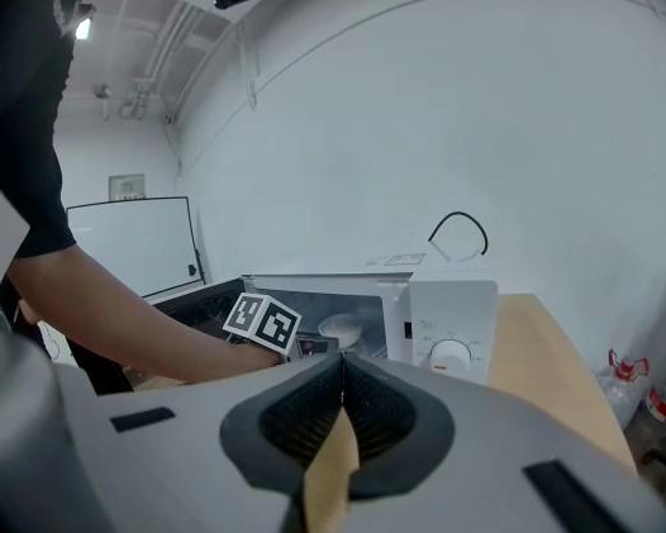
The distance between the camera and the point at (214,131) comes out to 129.3cm.
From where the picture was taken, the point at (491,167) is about 46.7cm away.
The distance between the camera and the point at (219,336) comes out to 33.7cm.
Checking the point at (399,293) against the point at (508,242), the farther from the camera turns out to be the point at (508,242).
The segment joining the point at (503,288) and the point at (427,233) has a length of 34.8cm.
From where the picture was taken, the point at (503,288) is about 53.7cm away.
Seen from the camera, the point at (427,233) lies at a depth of 65.0cm.
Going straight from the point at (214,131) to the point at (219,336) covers 179.8cm.
